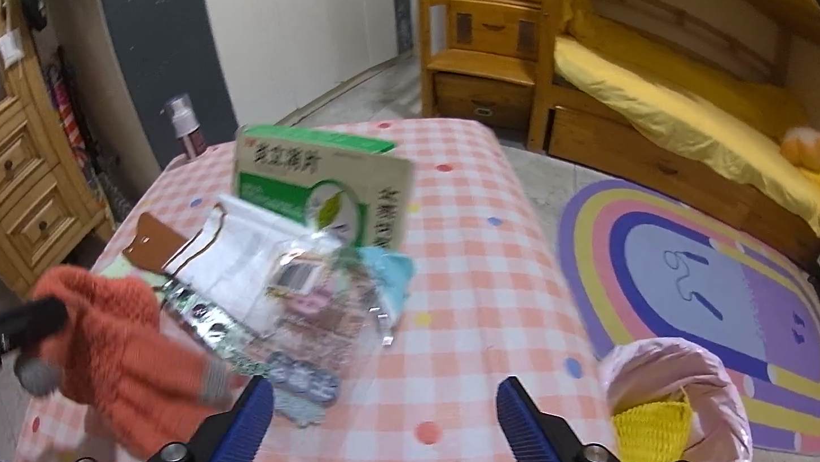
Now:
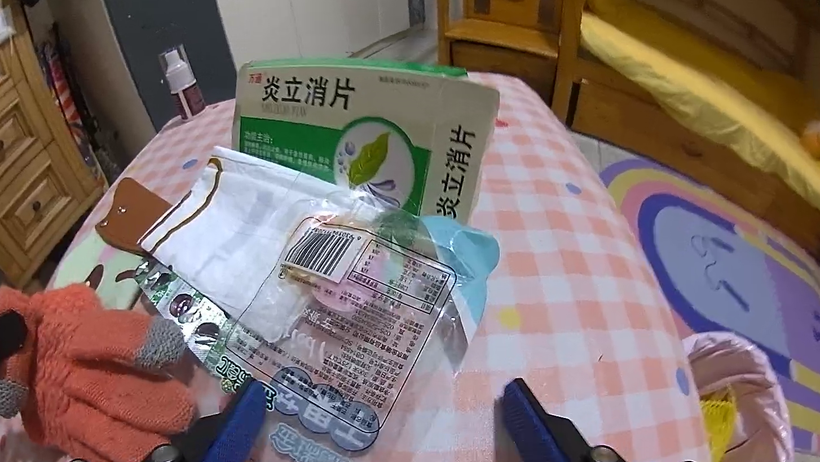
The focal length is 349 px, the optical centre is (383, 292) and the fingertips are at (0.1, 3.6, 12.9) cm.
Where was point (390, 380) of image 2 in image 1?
[344, 353]
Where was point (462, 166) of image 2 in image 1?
[388, 215]
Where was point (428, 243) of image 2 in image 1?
[362, 265]
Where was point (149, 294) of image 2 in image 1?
[174, 304]
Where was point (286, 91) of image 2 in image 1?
[271, 156]
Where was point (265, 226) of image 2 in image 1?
[257, 257]
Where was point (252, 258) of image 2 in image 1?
[249, 279]
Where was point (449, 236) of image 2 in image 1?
[376, 259]
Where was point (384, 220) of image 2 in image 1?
[336, 253]
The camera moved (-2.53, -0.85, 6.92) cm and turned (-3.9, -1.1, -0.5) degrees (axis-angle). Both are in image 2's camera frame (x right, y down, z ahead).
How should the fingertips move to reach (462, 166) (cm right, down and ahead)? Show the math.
Same point in image 1: (388, 215)
Lens distortion: too large to triangulate
Depth by eye ≈ 13.9 cm
Right of the camera ≈ 3.3 cm
Down from the camera ≈ -5.4 cm
Offset = (right, down, depth) − fingertips = (3.3, -5.4, 13.9) − (0.1, 3.6, 12.9) = (3.2, -9.0, 1.0) cm
Between the fingers? no
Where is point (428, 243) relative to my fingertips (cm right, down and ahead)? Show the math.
Same point in image 1: (362, 265)
Lens distortion: small
Without the rotation = (362, 265) rotated by (3.9, 1.1, 0.5) degrees = (369, 241)
Parallax in x = 369 − 428 = -59 px
Pixels from centre = 369 − 383 = -14 px
Depth = (focal length × move right − pixels from centre × move ahead) / parallax = (349 × (-2.53) − (-14) × 6.92) / (-59) = (-882.97 − (-96.88)) / (-59) = -786.09 / (-59) = 13.3 cm
Right of the camera = (x − centre x) × depth / focal length = (428 − 383) × 13.3 / 349 = 1.7 cm
Down from the camera = (y − centre y) × depth / focal length = (243 − 292) × 13.3 / 349 = -1.9 cm
Offset = (right, down, depth) − fingertips = (1.7, -1.9, 13.3) − (0.1, 3.6, 12.9) = (1.6, -5.5, 0.4) cm
Between the fingers? no
